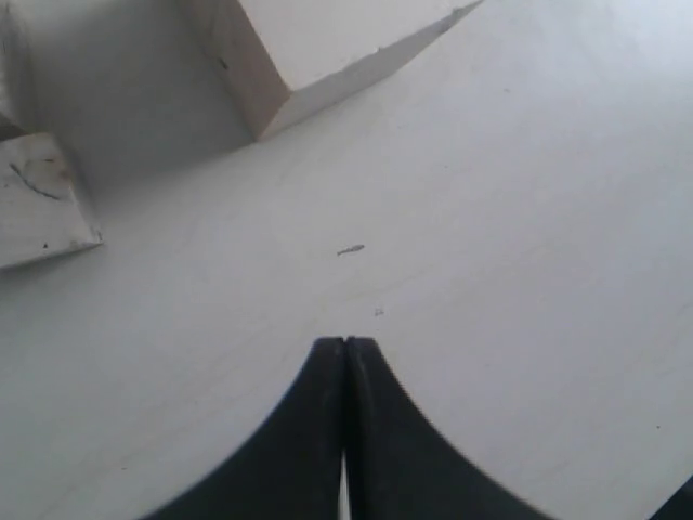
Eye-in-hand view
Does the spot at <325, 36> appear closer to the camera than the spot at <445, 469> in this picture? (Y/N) N
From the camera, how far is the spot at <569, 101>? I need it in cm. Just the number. 28.4
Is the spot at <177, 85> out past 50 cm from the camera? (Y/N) N
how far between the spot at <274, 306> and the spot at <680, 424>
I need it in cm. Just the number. 24.1
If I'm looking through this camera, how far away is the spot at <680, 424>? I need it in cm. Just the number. 30.2
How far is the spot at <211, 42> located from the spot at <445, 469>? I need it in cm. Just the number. 18.9
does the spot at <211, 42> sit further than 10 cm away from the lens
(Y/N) Y
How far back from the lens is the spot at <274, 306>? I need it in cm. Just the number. 23.7
